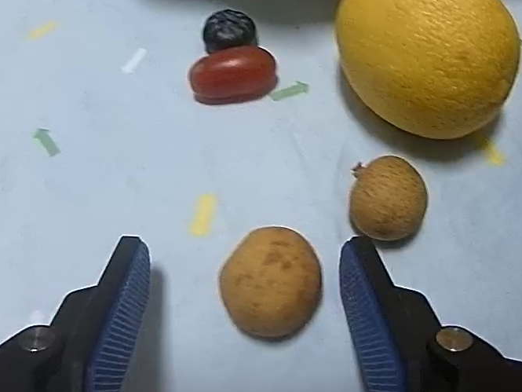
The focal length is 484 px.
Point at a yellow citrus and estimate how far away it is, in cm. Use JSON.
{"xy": [429, 49], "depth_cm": 11.9}
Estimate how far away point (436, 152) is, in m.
0.146
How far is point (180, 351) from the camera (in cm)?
11.6
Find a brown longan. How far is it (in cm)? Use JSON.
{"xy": [268, 281], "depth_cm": 10.5}
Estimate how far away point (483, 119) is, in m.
0.129
